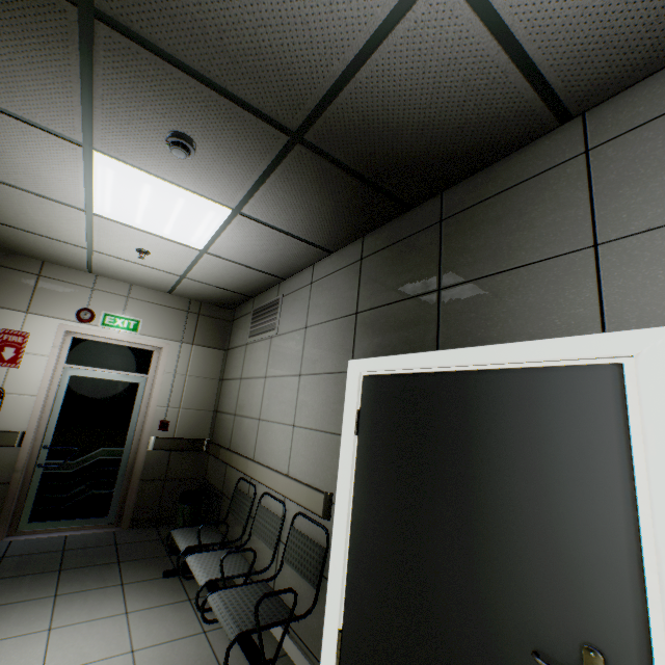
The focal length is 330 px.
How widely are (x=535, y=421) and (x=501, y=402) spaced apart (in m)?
0.17

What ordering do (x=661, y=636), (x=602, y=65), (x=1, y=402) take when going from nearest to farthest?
(x=661, y=636)
(x=602, y=65)
(x=1, y=402)

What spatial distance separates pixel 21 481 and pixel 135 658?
2910 mm

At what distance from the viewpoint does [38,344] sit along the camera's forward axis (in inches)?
164

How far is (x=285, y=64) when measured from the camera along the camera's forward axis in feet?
4.98

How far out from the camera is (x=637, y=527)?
1.13 m

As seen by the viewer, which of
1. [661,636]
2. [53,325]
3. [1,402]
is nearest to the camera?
[661,636]

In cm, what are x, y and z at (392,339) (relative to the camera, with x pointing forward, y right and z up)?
(235, 42, -5)

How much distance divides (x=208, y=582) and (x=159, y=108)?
315cm

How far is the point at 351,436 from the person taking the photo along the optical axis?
7.89 ft

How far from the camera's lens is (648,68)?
1.38 metres

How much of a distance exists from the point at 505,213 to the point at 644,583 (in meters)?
1.66

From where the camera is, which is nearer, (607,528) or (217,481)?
(607,528)

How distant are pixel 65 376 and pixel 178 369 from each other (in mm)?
1352

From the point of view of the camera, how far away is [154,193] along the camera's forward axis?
2600 mm

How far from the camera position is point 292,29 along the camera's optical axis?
4.51ft

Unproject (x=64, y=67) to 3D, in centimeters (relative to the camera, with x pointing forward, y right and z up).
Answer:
(164, -132, 131)

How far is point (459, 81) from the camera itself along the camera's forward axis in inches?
59.5

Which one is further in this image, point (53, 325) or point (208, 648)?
point (53, 325)

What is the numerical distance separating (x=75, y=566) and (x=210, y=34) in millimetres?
4638

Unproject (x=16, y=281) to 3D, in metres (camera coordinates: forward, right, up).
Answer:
(4.13, -3.93, 0.64)

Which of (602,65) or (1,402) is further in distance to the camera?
(1,402)

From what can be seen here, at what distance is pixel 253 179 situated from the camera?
7.58ft
